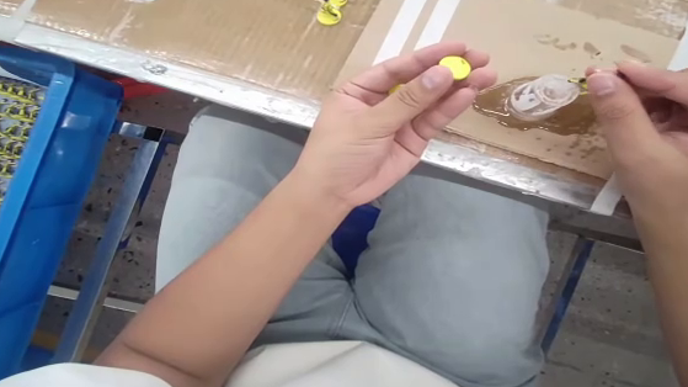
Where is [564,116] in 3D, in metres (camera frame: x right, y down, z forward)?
(0.159, -0.073, 0.269)

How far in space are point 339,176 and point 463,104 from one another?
88 mm

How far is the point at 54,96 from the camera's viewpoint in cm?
38.5

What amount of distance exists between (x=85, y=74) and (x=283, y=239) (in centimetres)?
37.2

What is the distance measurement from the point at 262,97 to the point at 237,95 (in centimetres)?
1.9

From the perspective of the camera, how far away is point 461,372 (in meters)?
0.366

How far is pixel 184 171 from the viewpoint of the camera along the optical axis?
378mm

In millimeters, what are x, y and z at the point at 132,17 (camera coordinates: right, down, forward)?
(-161, -176, 270)

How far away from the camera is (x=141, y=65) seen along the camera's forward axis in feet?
0.905

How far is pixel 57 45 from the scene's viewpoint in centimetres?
27.5

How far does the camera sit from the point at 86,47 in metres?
0.274

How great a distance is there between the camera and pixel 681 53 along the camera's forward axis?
0.264 meters

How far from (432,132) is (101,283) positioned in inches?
20.97

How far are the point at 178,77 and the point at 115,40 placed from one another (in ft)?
0.204

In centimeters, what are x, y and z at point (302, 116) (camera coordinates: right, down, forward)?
(-3.0, -7.5, 27.5)

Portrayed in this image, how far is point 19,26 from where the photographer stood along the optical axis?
0.271 m

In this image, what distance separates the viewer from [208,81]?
276 mm

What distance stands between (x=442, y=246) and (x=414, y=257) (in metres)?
0.032
